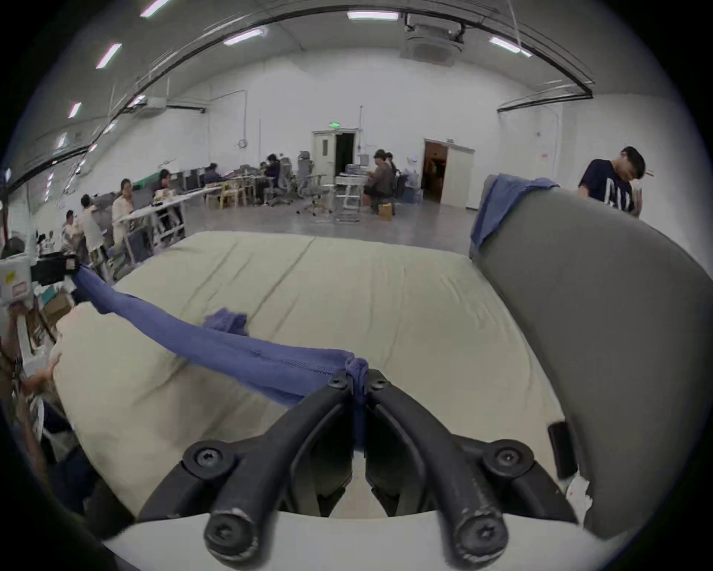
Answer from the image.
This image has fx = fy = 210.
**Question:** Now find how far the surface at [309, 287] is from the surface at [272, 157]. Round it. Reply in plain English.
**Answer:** ~15 ft

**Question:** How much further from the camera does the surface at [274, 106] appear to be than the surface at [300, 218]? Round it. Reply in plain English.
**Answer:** I'd say 4 ft.

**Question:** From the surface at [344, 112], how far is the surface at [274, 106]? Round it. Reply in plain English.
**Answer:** Best guess: 8 ft.

